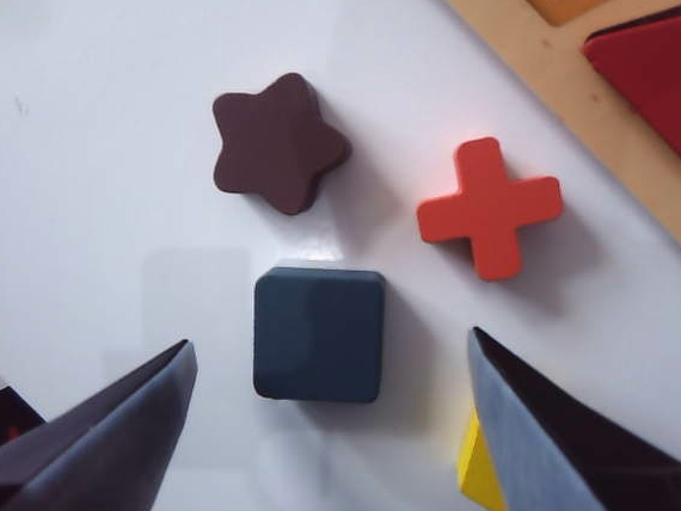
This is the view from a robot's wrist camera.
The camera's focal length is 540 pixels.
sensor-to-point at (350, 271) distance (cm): 15
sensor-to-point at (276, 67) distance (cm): 15
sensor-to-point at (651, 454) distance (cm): 7
